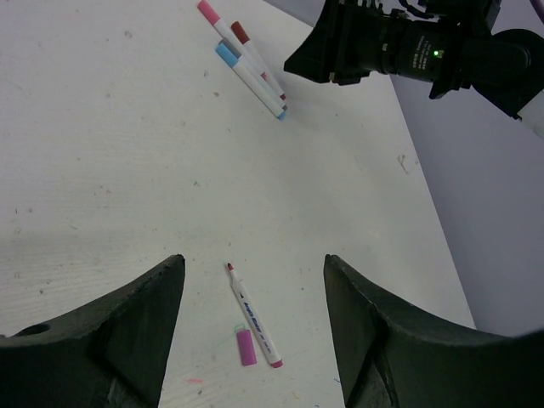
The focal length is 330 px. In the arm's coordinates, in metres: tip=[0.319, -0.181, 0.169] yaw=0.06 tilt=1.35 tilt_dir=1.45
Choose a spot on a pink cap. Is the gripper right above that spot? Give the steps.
Pink cap: at (248, 357)
Where the gripper would land: (139, 305)
Offset right in the picture ≈ 0.104 m
Offset up in the picture ≈ -0.037 m
Picture right, in the arm's axes = (cos(yaw), sin(yaw)) = (cos(0.06), sin(0.06)) = (0.998, 0.060)
Picture up, in the arm's axes = (-sin(yaw), cos(yaw)) = (-0.060, 0.998)
Move = offset right × picture right + offset up × picture up = 0.104 × (0.998, 0.060) + (-0.037) × (-0.060, 0.998) = (0.106, -0.031) m
Goal = tip + move = (0.319, -0.181) + (0.106, -0.031) = (0.425, -0.212) m
Length of the move = √(0.106² + (-0.031)²) = 0.110 m
Lined up (within 0.02 m)? 0.110 ≥ 0.02, so no
